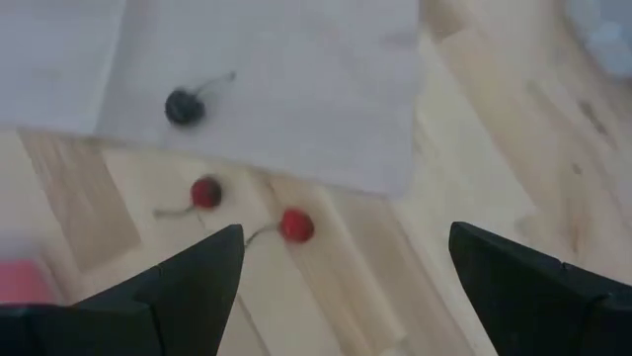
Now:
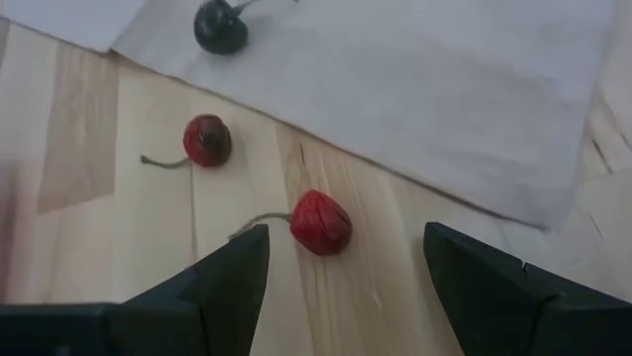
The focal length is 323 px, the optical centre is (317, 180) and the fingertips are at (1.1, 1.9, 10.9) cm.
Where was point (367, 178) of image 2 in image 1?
[314, 193]
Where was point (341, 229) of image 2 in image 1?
[310, 228]
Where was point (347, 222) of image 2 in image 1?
[311, 222]
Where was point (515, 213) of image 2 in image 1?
[381, 189]
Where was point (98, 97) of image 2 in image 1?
[89, 172]
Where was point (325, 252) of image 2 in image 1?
[301, 241]
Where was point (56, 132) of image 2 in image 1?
[62, 208]
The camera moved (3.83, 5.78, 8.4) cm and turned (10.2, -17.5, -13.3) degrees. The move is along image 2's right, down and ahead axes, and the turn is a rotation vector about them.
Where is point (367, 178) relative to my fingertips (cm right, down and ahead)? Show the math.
In image 1: (314, 193)
Lens distortion: small
Without the rotation = (314, 193) rotated by (-10.2, 17.5, 13.3) degrees = (406, 264)
Disparity in y = 264 - 178 = 86 px
Pixels from centre = 264 - 180 = 84 px
Depth = (focal length · move down - pixels from centre · move ahead) / disparity = (323 · 5.78 - 84 · 8.4) / 86 = (1866.94 - 705.6) / 86 = 1161.34 / 86 = 13.5 cm
Right of the camera = (x - centre x) · depth / focal length = (367 - 317) · 13.5 / 323 = 2.1 cm
Down from the camera = (y - centre y) · depth / focal length = (178 - 180) · 13.5 / 323 = -0.1 cm
From the fingertips = (right, down, depth) - fingertips = (2.1, -0.1, 13.5) - (1.1, 1.9, 10.9) = (1.0, -2.0, 2.6) cm
If I closed now, would that point be between the fingertips? no
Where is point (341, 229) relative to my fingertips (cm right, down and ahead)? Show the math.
In image 1: (310, 228)
Lens distortion: small
Without the rotation = (310, 228) rotated by (-10.2, 17.5, 13.3) degrees = (393, 301)
Disparity in y = 301 - 229 = 72 px
Pixels from centre = 301 - 180 = 121 px
Depth = (focal length · move down - pixels from centre · move ahead) / disparity = (323 · 5.78 - 121 · 8.4) / 72 = (1866.94 - 1016.4) / 72 = 850.54 / 72 = 11.8 cm
Right of the camera = (x - centre x) · depth / focal length = (341 - 317) · 11.8 / 323 = 0.9 cm
Down from the camera = (y - centre y) · depth / focal length = (229 - 180) · 11.8 / 323 = 1.8 cm
From the fingertips = (right, down, depth) - fingertips = (0.9, 1.8, 11.8) - (1.1, 1.9, 10.9) = (-0.2, -0.1, 0.9) cm
If I closed now, would that point be between the fingertips? maybe
